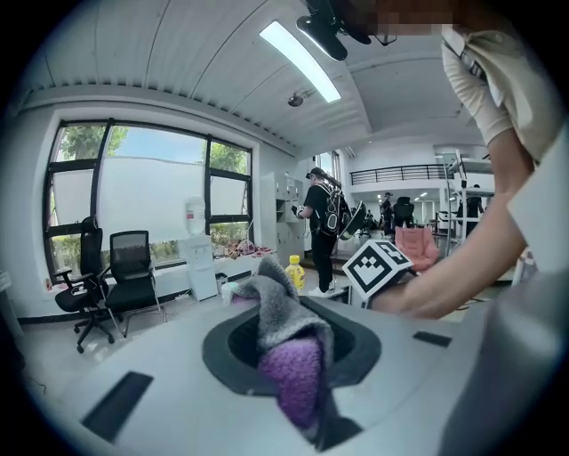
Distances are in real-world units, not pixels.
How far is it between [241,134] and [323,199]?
6.899 feet

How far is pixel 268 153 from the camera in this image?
273.5 centimetres

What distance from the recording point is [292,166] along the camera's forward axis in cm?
335.0

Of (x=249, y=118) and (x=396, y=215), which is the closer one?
(x=249, y=118)

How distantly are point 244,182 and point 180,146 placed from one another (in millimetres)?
1378

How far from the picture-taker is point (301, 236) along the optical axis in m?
2.90

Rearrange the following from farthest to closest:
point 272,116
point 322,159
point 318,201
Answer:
point 322,159, point 272,116, point 318,201

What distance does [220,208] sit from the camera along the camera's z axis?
7.673 ft

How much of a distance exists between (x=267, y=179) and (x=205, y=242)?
1555 millimetres

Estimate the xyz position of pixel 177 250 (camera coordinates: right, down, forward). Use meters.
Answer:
(-1.758, 0.334, 1.807)

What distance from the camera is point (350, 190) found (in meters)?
7.82

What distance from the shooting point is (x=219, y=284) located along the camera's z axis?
172.6cm

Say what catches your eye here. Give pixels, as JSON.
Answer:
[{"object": "cloth", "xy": [293, 375]}]

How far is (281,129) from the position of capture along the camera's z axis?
8.138 feet

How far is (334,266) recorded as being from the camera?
2476mm

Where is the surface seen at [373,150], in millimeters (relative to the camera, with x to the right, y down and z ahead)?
(5199, -4696, 6437)

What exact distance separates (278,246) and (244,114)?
8.258 ft

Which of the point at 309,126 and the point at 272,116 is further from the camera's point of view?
the point at 309,126
